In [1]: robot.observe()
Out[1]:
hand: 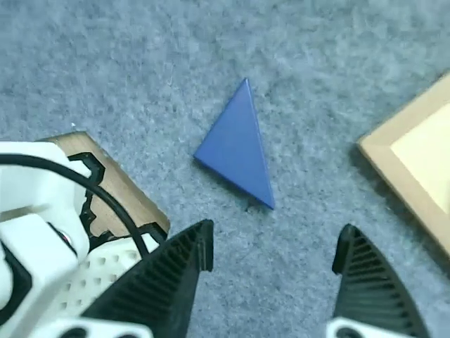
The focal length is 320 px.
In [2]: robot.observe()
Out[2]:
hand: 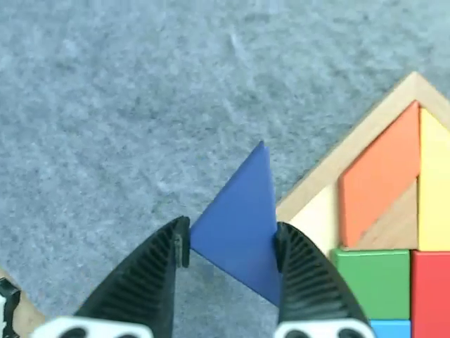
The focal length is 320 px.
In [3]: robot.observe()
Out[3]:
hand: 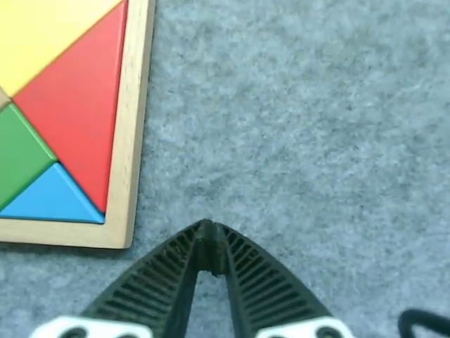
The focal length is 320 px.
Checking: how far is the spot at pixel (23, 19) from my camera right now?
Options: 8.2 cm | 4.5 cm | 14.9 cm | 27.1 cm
14.9 cm
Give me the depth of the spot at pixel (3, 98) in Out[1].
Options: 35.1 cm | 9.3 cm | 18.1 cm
18.1 cm
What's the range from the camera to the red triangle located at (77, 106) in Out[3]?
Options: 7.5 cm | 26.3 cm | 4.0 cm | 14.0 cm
14.0 cm
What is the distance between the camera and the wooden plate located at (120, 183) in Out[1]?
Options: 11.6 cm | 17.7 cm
17.7 cm
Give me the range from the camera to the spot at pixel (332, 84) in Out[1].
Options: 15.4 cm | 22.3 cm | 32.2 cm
15.4 cm
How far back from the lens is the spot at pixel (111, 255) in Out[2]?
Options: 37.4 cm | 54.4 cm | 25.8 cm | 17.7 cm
17.7 cm
